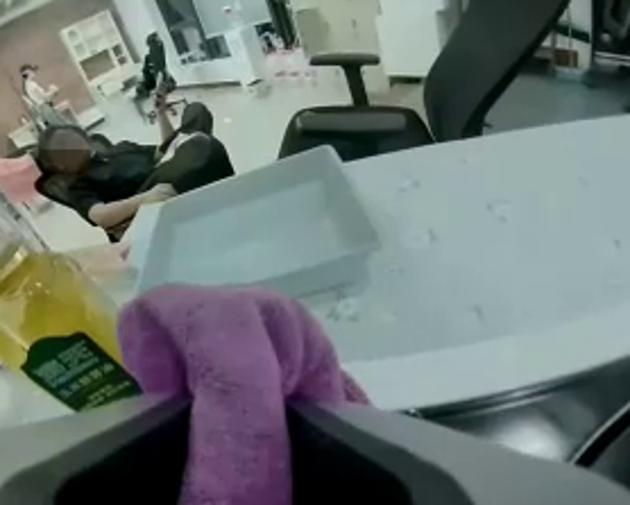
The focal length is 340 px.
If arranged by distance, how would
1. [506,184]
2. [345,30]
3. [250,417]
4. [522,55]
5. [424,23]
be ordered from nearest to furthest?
[250,417] → [506,184] → [522,55] → [424,23] → [345,30]

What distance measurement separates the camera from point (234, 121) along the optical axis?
3.264 m

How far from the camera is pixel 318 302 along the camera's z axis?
0.255 metres

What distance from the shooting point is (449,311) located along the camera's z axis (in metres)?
0.227

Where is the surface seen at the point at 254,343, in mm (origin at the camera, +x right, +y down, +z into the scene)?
(-16, 26, 94)

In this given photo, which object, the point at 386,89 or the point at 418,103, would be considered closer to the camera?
the point at 418,103

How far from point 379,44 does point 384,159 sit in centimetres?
270.8

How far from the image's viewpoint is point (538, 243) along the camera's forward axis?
9.78 inches

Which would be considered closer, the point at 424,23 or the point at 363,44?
the point at 424,23

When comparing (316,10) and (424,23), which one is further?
(316,10)

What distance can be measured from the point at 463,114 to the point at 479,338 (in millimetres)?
764

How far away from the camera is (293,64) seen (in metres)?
3.499

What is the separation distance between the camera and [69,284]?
0.383ft

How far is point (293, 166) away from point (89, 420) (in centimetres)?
30.9

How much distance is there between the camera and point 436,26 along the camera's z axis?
2171mm

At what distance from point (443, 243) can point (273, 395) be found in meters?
0.220

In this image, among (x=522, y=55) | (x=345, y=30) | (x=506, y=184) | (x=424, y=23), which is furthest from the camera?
(x=345, y=30)

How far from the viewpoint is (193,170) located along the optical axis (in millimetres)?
1120

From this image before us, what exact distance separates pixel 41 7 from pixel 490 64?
5949 mm

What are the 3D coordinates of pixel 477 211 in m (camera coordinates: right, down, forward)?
(0.138, -0.033, 0.285)

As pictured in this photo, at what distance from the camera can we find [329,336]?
233 mm

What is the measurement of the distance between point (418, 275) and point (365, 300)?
0.141 ft

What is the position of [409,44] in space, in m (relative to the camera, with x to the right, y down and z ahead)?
(0.771, -1.560, 2.376)
